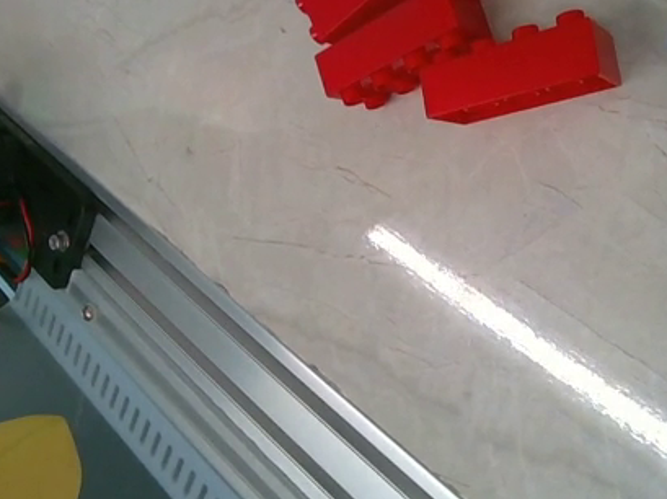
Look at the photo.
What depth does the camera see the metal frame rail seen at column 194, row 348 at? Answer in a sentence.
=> The range from the camera to the metal frame rail seen at column 194, row 348 is 36.6 centimetres.
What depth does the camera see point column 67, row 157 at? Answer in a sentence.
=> The range from the camera to point column 67, row 157 is 42.7 centimetres.
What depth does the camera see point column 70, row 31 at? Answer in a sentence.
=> The range from the camera to point column 70, row 31 is 41.6 centimetres.
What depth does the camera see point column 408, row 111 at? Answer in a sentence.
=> The range from the camera to point column 408, row 111 is 27.1 centimetres.
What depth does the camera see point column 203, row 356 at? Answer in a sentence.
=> The range from the camera to point column 203, row 356 is 36.3 centimetres.
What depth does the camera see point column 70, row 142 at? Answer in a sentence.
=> The range from the camera to point column 70, row 142 is 42.4 centimetres.
